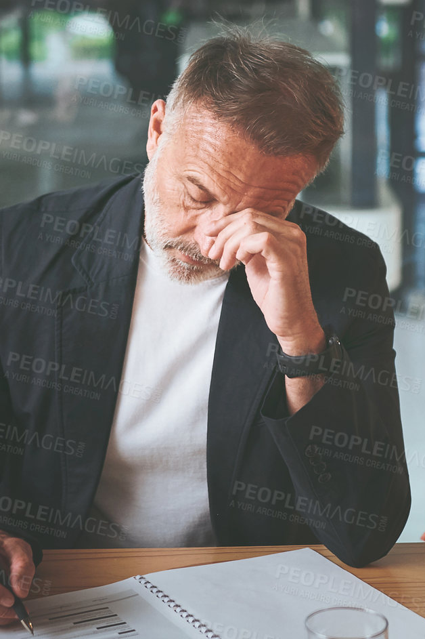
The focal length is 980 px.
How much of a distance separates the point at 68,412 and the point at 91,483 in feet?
0.36

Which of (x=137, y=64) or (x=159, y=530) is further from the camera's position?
(x=137, y=64)

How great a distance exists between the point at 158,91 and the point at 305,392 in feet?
6.53

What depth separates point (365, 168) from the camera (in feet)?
11.2

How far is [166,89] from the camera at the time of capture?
124 inches

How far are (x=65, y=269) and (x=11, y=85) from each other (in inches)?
72.8

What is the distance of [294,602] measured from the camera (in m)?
1.12

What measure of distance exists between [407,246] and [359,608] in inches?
114

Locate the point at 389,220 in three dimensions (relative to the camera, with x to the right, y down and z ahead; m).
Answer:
(0.64, -0.36, 3.54)

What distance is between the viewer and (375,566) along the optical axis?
1.23m

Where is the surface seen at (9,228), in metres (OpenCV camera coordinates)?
(-0.32, -0.15, 1.56)

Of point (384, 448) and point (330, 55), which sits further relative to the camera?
point (330, 55)

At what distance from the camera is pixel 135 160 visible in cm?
321

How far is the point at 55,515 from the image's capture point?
1.45 m

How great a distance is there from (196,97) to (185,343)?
1.22ft

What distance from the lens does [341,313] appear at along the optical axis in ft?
4.83

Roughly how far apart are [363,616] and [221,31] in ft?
3.21

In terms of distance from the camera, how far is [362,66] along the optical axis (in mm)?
3382

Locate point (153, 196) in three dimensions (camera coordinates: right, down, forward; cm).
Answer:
(-9, -19, 147)

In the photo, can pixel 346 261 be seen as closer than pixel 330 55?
Yes

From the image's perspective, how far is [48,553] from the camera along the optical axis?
4.11 feet
